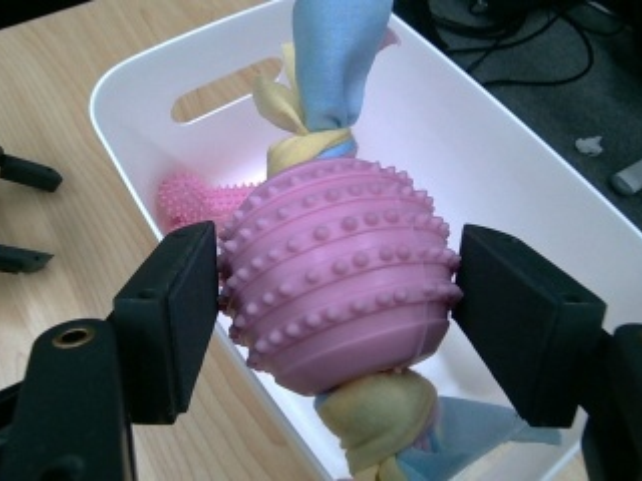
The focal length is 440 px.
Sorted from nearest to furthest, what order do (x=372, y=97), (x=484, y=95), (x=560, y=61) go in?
(x=484, y=95)
(x=372, y=97)
(x=560, y=61)

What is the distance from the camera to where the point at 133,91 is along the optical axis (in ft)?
0.766

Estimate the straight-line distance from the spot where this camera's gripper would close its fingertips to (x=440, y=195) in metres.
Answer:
0.212

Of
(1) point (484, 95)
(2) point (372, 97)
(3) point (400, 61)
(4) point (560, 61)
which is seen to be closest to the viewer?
(1) point (484, 95)

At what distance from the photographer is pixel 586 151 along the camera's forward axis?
1310mm

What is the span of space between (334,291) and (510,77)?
1.601 m

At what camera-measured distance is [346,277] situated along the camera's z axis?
0.083m

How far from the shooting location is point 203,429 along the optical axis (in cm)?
28.2

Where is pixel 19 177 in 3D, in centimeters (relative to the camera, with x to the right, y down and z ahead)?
(-23.0, -4.8, 32.1)

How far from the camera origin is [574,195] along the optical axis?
22.8 centimetres

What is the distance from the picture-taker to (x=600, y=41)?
1584 millimetres

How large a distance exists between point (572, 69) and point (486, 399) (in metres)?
1.586

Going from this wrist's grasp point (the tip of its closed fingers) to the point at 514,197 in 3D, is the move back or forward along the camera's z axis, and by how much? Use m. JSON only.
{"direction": "forward", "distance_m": 0.146}

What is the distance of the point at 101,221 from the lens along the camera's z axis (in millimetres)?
339

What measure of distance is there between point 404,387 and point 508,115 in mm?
199

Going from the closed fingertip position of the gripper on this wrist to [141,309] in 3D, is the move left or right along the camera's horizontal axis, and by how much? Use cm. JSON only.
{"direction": "left", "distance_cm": 3.2}

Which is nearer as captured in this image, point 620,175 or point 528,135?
point 528,135

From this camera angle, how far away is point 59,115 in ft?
1.244

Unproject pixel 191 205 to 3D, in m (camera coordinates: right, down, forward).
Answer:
(-0.090, -0.024, 0.300)

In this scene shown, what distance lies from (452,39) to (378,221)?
1638 millimetres

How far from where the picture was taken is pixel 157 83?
24.1 centimetres

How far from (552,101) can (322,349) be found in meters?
1.603

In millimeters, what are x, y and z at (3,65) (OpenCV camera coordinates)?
(-302, -167, 398)

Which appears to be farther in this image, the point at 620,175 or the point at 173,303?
the point at 620,175

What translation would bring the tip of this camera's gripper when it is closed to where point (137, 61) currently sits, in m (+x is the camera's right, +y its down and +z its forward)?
(-0.100, -0.100, 0.110)

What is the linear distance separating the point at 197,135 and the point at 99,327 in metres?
0.250

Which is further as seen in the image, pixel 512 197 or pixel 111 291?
pixel 111 291
